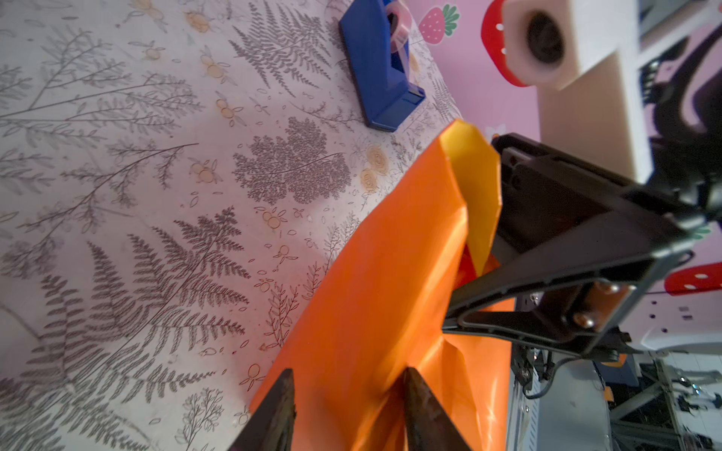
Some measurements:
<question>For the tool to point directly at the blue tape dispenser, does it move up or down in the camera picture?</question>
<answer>Up</answer>
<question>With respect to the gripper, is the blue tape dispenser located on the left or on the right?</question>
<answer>Right</answer>
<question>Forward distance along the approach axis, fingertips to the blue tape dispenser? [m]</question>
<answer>0.317m</answer>
